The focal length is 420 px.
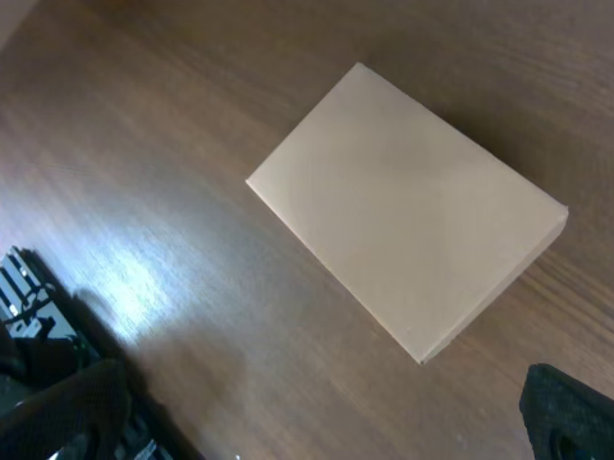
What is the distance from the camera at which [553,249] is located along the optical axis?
1.111ft

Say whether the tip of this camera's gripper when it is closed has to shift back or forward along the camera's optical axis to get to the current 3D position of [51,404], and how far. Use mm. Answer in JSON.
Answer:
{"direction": "back", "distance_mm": 22}

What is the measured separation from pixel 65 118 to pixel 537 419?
697mm

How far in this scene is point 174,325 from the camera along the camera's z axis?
45.7 centimetres

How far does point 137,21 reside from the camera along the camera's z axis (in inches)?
24.44

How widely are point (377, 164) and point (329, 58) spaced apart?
22.7cm

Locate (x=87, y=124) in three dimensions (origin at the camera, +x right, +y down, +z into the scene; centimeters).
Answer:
(-30.9, -14.9, 59.7)

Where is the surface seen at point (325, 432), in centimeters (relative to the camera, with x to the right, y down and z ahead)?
(1.7, 18.1, 36.9)

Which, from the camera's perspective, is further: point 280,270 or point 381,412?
point 280,270

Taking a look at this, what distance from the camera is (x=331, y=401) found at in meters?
0.374

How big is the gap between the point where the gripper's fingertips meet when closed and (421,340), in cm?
18.5

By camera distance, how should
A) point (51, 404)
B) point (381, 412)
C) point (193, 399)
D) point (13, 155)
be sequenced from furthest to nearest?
point (13, 155) > point (193, 399) > point (381, 412) > point (51, 404)

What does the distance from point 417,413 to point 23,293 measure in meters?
0.482

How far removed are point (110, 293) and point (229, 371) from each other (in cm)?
18.7

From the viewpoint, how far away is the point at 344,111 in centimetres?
33.0

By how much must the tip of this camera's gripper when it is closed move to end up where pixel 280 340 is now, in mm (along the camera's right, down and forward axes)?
(-29, 73, 312)

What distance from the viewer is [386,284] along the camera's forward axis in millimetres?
280

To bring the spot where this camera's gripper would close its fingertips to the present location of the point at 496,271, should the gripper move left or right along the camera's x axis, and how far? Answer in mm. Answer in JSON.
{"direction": "right", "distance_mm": 116}

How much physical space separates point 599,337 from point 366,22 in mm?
394

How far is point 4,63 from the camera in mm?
716

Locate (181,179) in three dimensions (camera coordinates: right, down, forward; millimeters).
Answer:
(-151, -61, 507)

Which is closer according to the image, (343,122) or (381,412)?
(343,122)

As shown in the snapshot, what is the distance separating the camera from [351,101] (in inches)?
13.00

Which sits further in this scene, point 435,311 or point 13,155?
point 13,155

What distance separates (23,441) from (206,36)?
580mm

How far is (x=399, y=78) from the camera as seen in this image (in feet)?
1.430

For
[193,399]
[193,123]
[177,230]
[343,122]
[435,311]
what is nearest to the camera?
[435,311]
